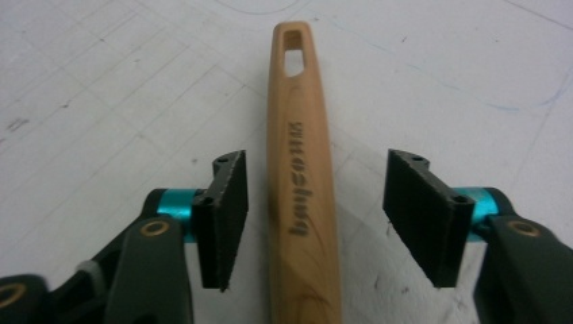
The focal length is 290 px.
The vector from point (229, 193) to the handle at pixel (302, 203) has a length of 0.027 metres.
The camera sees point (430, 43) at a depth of 0.149 metres.
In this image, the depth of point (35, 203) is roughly 0.116 metres.
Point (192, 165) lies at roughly 0.122 metres from the camera.
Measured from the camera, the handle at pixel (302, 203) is 0.094 metres away.
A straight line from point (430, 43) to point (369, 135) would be 0.065 metres long.
